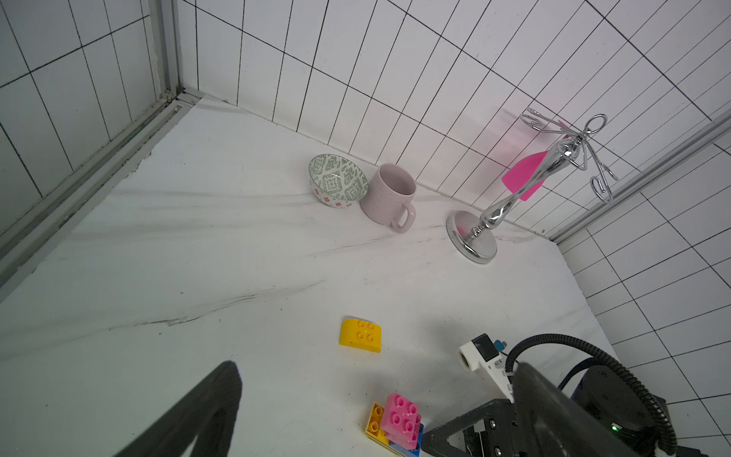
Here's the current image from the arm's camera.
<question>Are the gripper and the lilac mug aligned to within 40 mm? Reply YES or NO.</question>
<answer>NO.</answer>
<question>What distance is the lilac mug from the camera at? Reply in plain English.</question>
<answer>Somewhere near 495 mm.</answer>
